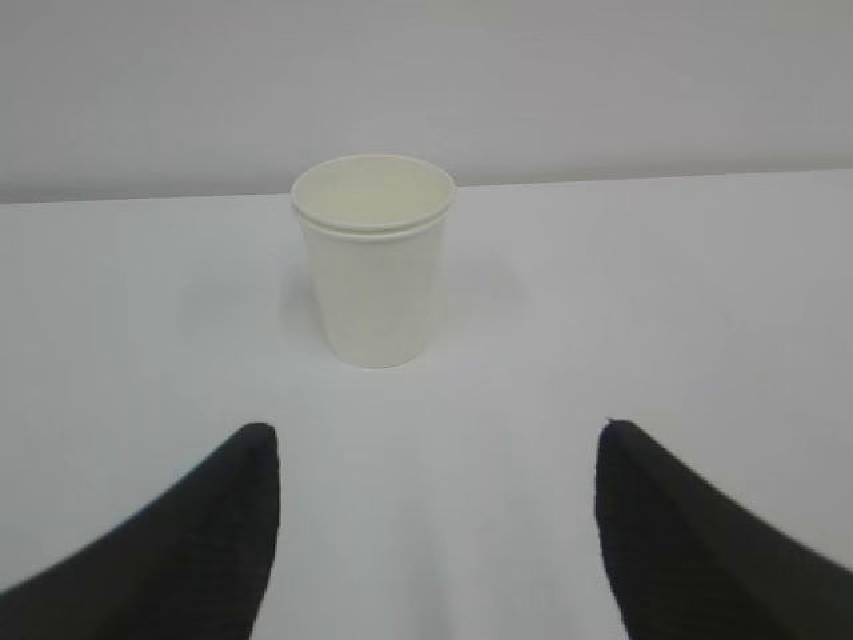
estimated width of the upright white cup: 2.3 inches.
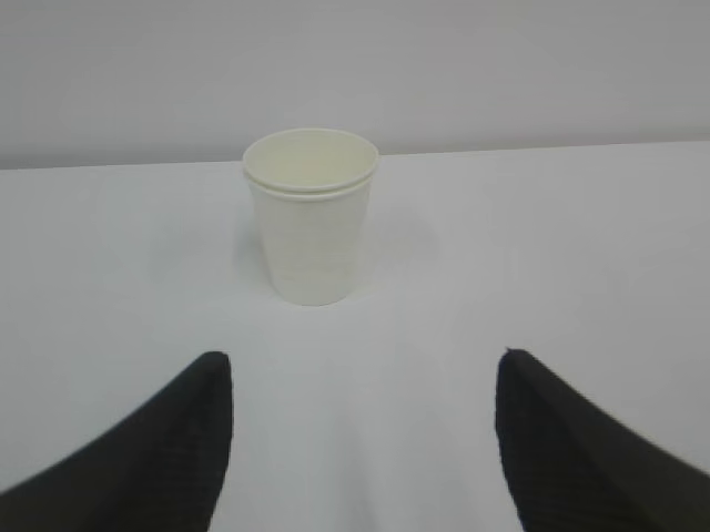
estimated width of the upright cup: 2.4 inches.
